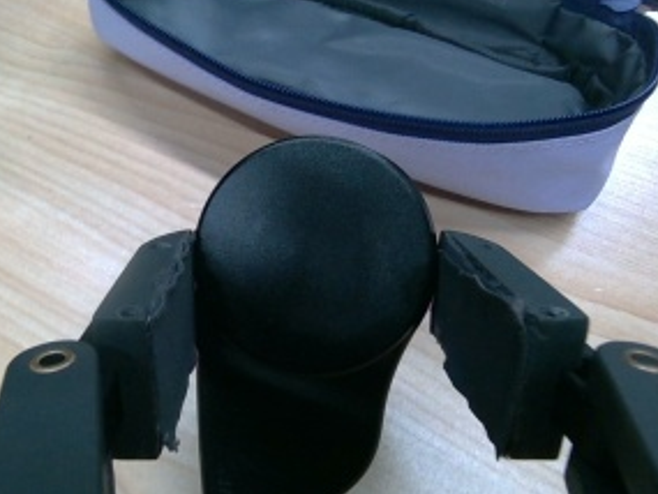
estimated depth of the black round-topped cylinder seen at column 312, row 238 (inches) = 3.6
larger camera distance the spot at column 488, row 388 or the spot at column 190, row 100 = spot at column 190, row 100
the black round-topped cylinder seen at column 312, row 238 distance from the spot at column 488, row 388 (inches) = 1.5
depth to the spot at column 333, row 384 (inches) = 3.7
distance from camera to the spot at column 626, row 285 (inches) = 6.8
the spot at column 552, row 268 depth (from camera) (inches) = 6.8
further back: the spot at column 130, row 148 or the spot at column 421, row 236 = spot at column 130, row 148
